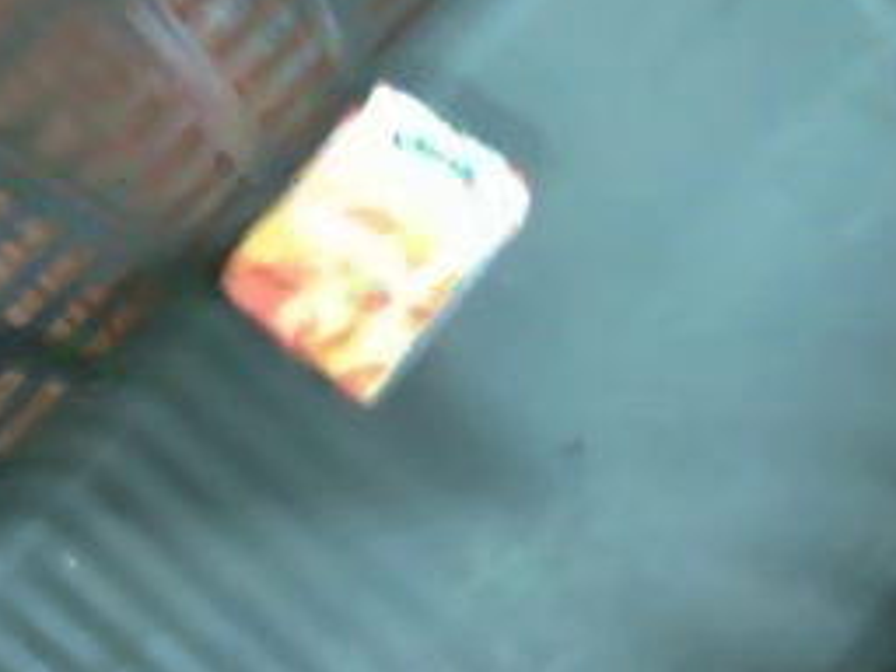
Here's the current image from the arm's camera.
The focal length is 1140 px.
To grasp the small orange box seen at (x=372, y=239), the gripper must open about 7.7 centimeters.
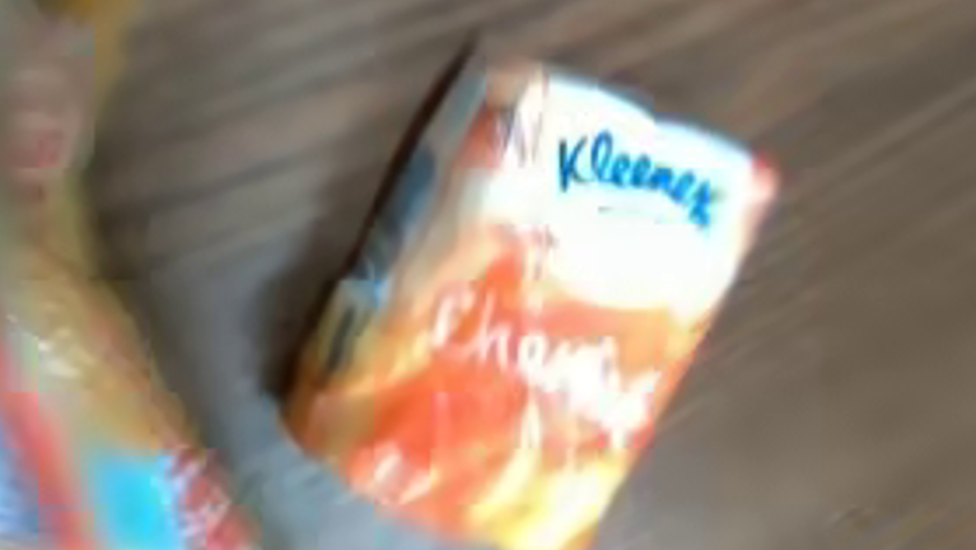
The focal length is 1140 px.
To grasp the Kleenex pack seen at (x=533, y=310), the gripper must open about 5.5 centimeters.
